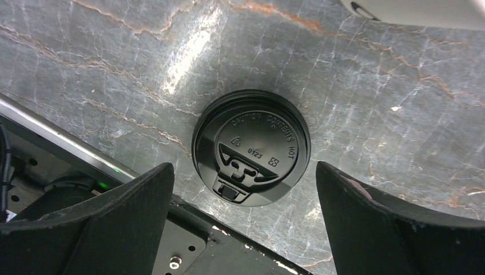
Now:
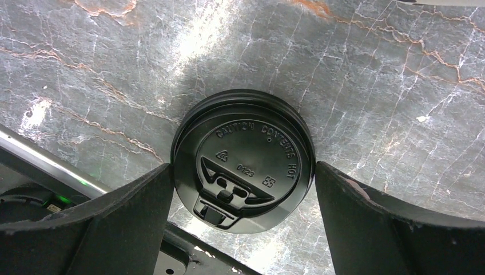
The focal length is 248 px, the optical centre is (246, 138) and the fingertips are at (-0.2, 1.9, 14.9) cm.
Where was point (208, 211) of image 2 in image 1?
[224, 189]
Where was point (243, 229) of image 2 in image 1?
[253, 202]
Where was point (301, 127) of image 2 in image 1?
[300, 118]
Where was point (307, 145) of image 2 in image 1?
[304, 130]
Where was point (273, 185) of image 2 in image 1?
[277, 165]
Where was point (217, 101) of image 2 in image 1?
[233, 98]
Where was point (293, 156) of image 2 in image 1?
[292, 140]
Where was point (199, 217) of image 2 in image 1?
[217, 194]
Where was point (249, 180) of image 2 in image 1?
[258, 161]
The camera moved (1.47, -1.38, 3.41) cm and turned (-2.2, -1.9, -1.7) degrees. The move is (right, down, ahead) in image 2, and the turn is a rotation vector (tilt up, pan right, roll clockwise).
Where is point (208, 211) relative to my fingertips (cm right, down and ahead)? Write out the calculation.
In image 1: (224, 189)
Lens distortion: small
Without the rotation = (224, 189) rotated by (2.2, 1.9, 1.7) degrees = (231, 178)
Parallax in y = 178 - 211 = -33 px
Pixels from centre = 178 - 138 = 40 px
Depth = (focal length × move down - pixels from centre × move ahead) / parallax = (248 × (-1.38) - 40 × 3.41) / (-33) = (-342.24 - 136.4) / (-33) = -478.64 / (-33) = 14.5 cm
Right of the camera = (x - centre x) × depth / focal length = (208 - 246) × 14.5 / 248 = -2.2 cm
Down from the camera = (y - centre y) × depth / focal length = (211 - 138) × 14.5 / 248 = 4.3 cm
Offset = (right, down, depth) - fingertips = (-2.2, 4.3, 14.5) - (-0.2, 1.9, 14.9) = (-2.0, 2.4, -0.4) cm
Between the fingers? maybe
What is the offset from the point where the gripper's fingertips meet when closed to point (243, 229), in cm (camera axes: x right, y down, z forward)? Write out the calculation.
In image 1: (253, 202)
Lens distortion: small
Without the rotation = (253, 202) rotated by (2.2, 1.9, 1.7) degrees = (259, 192)
Parallax in y = 192 - 229 = -37 px
Pixels from centre = 192 - 138 = 54 px
Depth = (focal length × move down - pixels from centre × move ahead) / parallax = (248 × (-1.38) - 54 × 3.41) / (-37) = (-342.24 - 184.14) / (-37) = -526.38 / (-37) = 14.2 cm
Right of the camera = (x - centre x) × depth / focal length = (243 - 246) × 14.2 / 248 = -0.2 cm
Down from the camera = (y - centre y) × depth / focal length = (229 - 138) × 14.2 / 248 = 5.2 cm
Offset = (right, down, depth) - fingertips = (-0.2, 5.2, 14.2) - (-0.2, 1.9, 14.9) = (0.0, 3.3, -0.7) cm
Between the fingers? maybe
